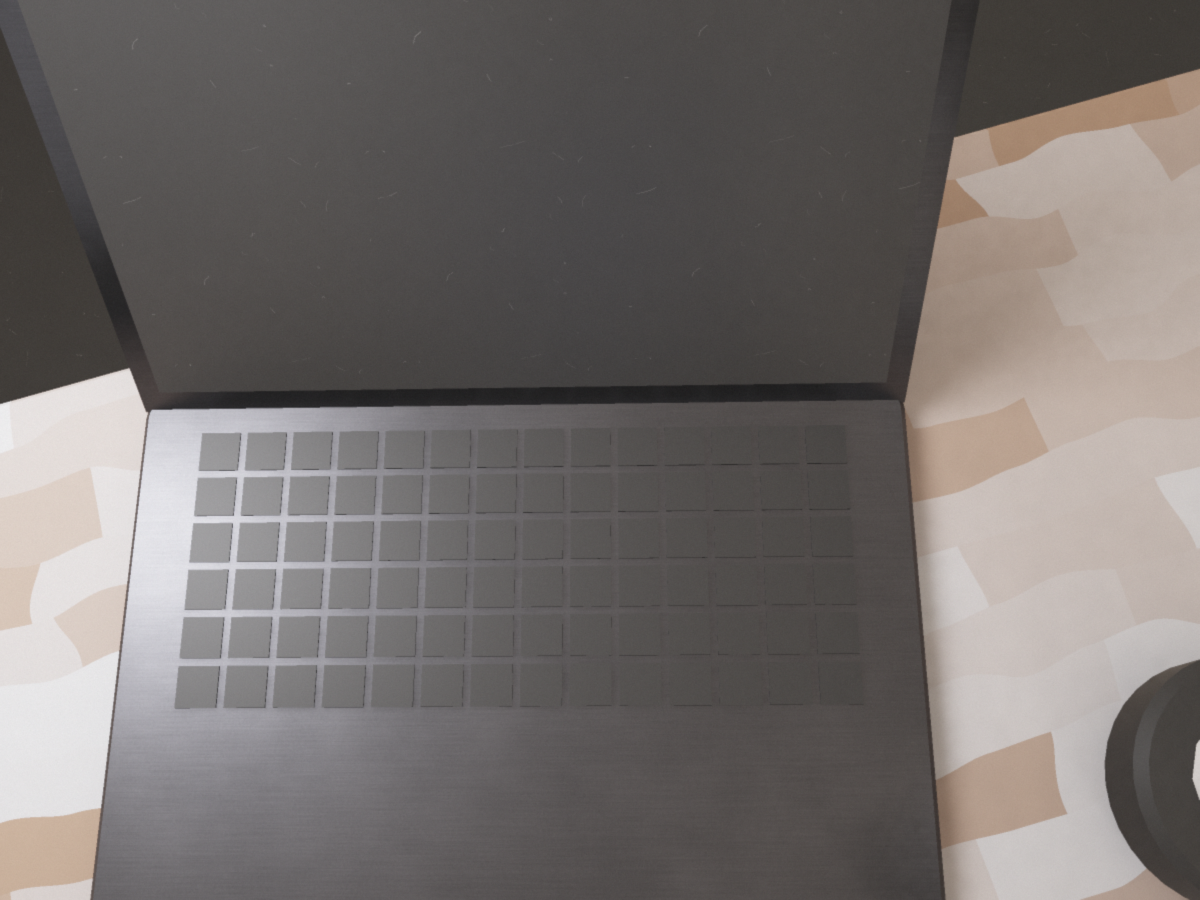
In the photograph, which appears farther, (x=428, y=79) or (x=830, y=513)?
(x=830, y=513)

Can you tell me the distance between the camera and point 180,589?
0.471 m

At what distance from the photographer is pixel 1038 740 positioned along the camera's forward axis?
17.89 inches

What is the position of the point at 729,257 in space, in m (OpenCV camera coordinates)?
(0.048, -0.071, 0.439)

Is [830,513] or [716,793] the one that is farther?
[830,513]

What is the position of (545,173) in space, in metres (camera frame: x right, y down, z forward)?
(-0.019, -0.097, 0.417)

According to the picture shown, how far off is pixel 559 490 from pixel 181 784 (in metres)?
0.182

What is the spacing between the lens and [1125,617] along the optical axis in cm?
46.7

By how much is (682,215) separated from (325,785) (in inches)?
9.83

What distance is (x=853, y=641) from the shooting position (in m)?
0.455

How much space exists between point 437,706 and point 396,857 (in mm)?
56

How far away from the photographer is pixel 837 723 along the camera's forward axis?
0.447m

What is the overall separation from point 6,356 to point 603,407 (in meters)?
1.189

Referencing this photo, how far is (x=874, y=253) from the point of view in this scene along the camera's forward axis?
0.437m

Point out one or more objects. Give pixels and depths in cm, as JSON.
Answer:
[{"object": "laptop", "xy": [513, 439], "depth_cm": 48.4}]

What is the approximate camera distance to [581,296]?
1.481 feet

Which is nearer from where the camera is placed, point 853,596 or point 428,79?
point 428,79

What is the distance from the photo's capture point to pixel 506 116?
40.2 centimetres
